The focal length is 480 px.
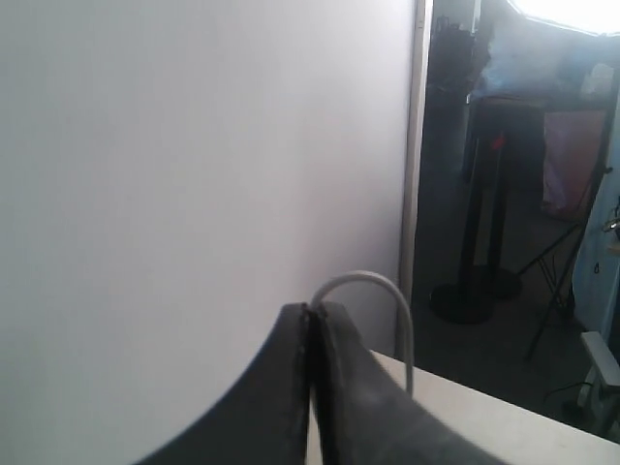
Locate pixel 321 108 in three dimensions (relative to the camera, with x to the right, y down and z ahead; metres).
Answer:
(0.026, -0.208, 0.966)

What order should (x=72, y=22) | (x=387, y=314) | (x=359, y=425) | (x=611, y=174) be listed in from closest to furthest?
(x=359, y=425) < (x=72, y=22) < (x=387, y=314) < (x=611, y=174)

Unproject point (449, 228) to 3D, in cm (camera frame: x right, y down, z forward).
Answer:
(103.2, 13.0, 350.0)

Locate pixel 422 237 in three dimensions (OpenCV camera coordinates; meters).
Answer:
(0.817, 0.196, 3.399)

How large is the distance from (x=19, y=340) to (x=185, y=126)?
331 mm

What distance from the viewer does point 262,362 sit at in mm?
87

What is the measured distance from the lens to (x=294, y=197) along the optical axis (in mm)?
956

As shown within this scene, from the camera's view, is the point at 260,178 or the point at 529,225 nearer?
the point at 260,178

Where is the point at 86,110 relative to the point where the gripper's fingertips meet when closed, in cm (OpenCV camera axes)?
(-25.1, -14.4, 42.1)

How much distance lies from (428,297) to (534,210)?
1.616 metres

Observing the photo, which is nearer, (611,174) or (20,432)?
(20,432)

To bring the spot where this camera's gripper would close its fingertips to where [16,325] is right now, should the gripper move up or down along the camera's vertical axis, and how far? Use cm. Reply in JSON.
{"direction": "down", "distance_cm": 9.6}

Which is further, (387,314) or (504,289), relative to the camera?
(504,289)

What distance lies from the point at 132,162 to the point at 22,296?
0.197 metres

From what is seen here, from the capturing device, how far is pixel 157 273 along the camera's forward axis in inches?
27.21

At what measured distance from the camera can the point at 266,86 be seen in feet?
2.635

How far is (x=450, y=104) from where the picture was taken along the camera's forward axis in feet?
10.165

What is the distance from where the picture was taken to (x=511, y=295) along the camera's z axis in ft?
8.883

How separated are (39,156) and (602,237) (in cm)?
222.4

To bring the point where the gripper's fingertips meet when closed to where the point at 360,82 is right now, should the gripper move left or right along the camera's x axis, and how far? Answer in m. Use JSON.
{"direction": "right", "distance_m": 0.118}

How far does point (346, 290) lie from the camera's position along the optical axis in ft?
4.196

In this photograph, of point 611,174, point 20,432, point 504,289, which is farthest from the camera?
point 504,289

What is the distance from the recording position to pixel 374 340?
157.5 centimetres

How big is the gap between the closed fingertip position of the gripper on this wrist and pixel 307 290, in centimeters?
98.7

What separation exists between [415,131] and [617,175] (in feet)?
3.898

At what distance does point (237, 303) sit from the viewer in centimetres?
87.7

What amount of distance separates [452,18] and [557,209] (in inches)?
68.24
